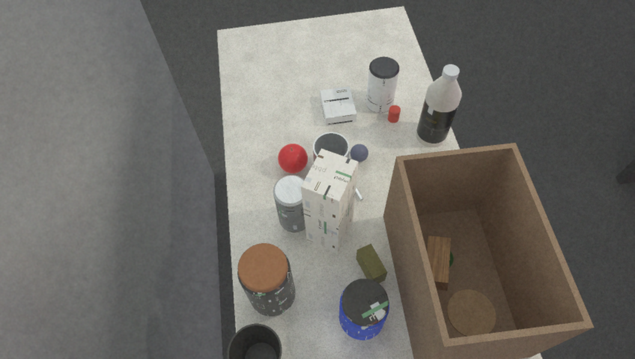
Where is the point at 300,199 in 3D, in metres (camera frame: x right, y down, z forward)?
(-0.030, 0.036, 0.814)

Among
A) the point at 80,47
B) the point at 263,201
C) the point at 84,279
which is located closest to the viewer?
the point at 84,279

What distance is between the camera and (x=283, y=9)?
2.367 m

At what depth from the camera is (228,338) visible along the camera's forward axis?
151.3 centimetres

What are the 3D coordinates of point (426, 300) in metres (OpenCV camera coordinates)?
(0.156, 0.174, 0.649)

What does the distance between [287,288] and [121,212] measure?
12.95 inches

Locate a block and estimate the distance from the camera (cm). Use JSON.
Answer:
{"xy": [439, 260], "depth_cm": 79.0}

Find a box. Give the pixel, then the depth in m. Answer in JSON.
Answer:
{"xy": [338, 106], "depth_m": 1.042}

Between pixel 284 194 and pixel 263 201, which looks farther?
pixel 263 201

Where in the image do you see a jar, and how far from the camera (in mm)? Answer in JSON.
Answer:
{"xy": [266, 279], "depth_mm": 709}

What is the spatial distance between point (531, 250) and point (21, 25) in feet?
2.591

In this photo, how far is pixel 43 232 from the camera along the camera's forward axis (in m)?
0.551

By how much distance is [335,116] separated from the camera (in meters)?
1.027

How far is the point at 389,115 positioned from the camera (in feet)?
3.398

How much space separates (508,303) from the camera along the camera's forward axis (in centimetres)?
82.5

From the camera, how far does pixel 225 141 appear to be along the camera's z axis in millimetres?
1036

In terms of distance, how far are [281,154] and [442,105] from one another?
13.35 inches

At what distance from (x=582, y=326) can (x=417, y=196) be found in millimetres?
343

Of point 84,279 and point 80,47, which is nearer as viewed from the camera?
point 84,279

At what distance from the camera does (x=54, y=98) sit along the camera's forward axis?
2.053 feet
